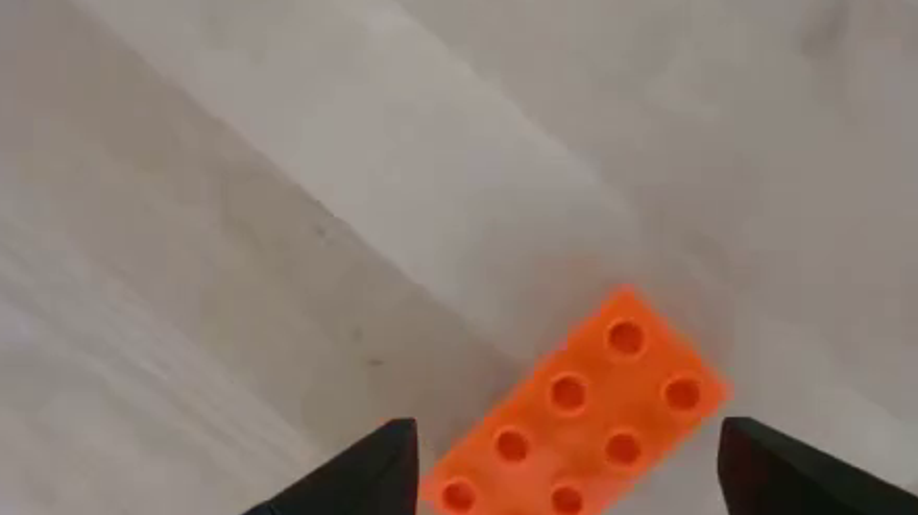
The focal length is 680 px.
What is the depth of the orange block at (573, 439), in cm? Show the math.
True span ≈ 3.0 cm
Endpoints: (522, 384), (623, 492)
Span in pixels = √((623 − 522)² + (492 − 384)²) = 148 px
Depth = focal length × true span ÷ span in pixels = 680 × 3.0 ÷ 148 = 13.8 cm
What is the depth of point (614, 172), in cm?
15.0
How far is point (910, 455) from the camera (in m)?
0.150
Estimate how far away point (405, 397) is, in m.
0.162
